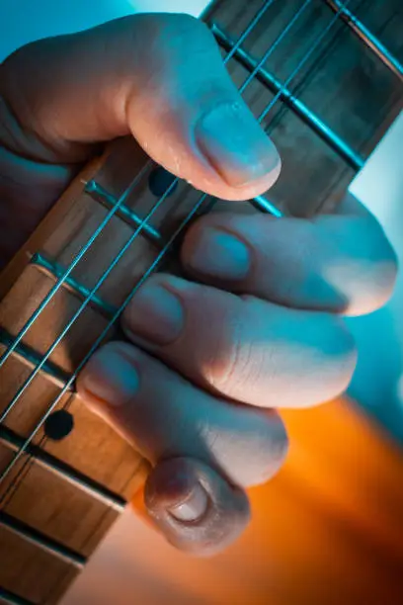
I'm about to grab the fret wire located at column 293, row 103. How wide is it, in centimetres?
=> roughly 0.3 cm
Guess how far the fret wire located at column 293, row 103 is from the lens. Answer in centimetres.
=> That's 19.4 cm.
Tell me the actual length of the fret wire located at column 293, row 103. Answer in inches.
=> It's about 1.8 in long.
